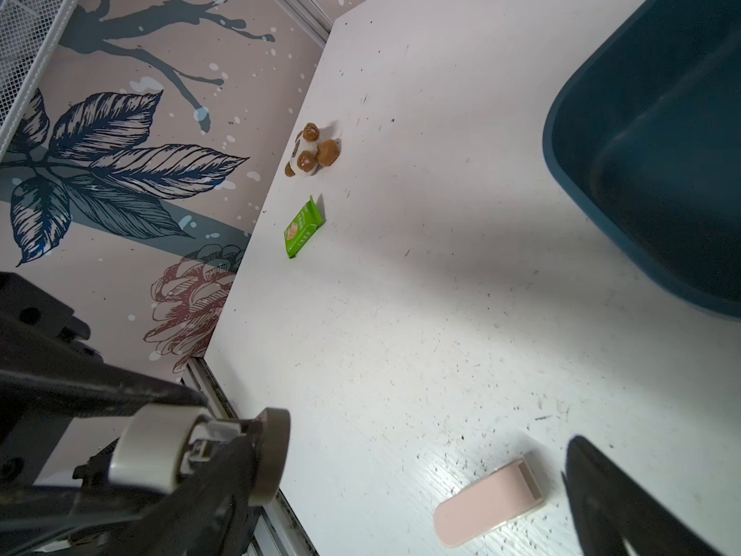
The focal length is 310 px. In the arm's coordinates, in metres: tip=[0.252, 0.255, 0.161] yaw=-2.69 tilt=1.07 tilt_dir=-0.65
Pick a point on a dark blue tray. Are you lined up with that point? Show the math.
Dark blue tray: pixel (700, 128)
Spot straight below the gripper: (556, 436)
Gap right in the picture ≈ 0.121 m
Gap up in the picture ≈ 0.162 m
Picture right, in the arm's axes = (cos(yaw), sin(yaw)) = (cos(-2.69), sin(-2.69)) = (-0.900, -0.436)
Picture up, in the arm's axes = (-sin(yaw), cos(yaw)) = (0.436, -0.900)
Move = gap right · picture right + gap up · picture up = 0.121 · (-0.900, -0.436) + 0.162 · (0.436, -0.900) = (-0.038, -0.199) m
Target = tip + move = (0.252, 0.255) + (-0.038, -0.199) = (0.214, 0.056) m
Length of the move = √((-0.038)² + (-0.199)²) = 0.203 m
Lined up (within 0.02 m)? 0.203 ≥ 0.02, so no
